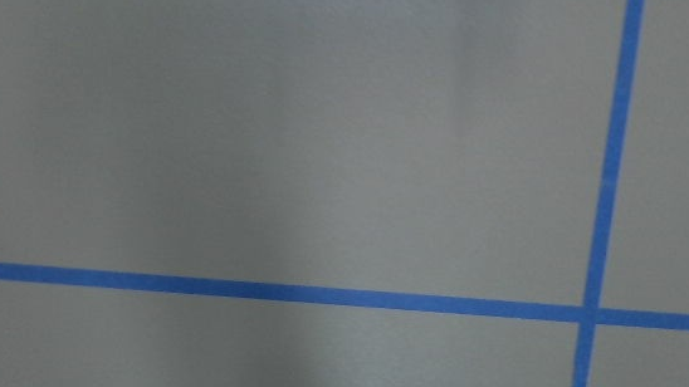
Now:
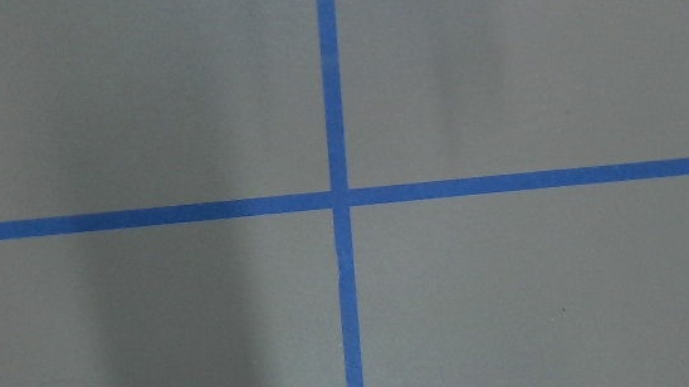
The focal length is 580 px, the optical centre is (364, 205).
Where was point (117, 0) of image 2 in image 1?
[419, 97]
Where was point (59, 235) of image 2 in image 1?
[310, 311]
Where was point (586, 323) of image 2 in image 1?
out of view
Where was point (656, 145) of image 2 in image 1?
out of view
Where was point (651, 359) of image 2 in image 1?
out of view
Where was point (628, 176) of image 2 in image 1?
out of view
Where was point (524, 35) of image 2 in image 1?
out of view
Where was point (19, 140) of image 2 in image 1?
[292, 212]
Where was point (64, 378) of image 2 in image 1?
out of view
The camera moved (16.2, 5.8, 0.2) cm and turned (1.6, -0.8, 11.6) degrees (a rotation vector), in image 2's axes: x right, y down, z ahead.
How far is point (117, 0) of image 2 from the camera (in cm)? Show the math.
Same point in image 1: (419, 97)
Lens distortion: small
Without the rotation = (419, 97) rotated by (-1.6, 0.8, -11.6) degrees = (406, 104)
Shift in x = 406 - 117 = 289 px
Pixels from centre = 406 - 364 = 42 px
Depth = (focal length × move right - pixels from centre × move ahead) / shift = (580 × 16.2 - 42 × 0.2) / 289 = (9396 - 8.4) / 289 = 9387.6 / 289 = 32.5 cm
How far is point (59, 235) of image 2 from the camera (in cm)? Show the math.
Same point in image 1: (310, 311)
Lens distortion: small
Without the rotation = (310, 311) rotated by (-1.6, 0.8, -11.6) degrees = (342, 336)
Shift in x = 342 - 59 = 283 px
Pixels from centre = 342 - 364 = -22 px
Depth = (focal length × move right - pixels from centre × move ahead) / shift = (580 × 16.2 - (-22) × 0.2) / 283 = (9396 - (-4.4)) / 283 = 9400.4 / 283 = 33.2 cm
